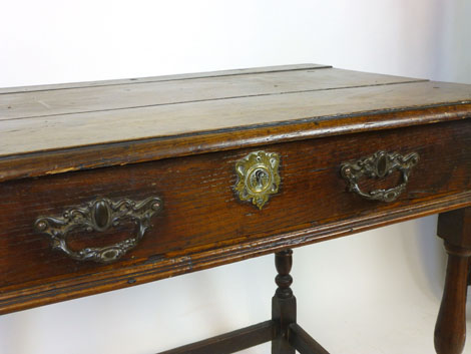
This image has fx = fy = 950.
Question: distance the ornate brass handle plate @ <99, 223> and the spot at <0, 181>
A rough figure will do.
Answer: 10 centimeters

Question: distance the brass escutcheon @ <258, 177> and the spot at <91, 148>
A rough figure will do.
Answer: 18 centimeters

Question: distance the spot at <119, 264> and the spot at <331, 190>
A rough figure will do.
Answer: 24 centimeters

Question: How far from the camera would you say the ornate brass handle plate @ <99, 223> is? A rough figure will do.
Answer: 87 centimeters

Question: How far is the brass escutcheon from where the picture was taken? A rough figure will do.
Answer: 93 centimeters

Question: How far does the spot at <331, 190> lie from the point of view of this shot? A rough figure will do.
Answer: 98 centimeters

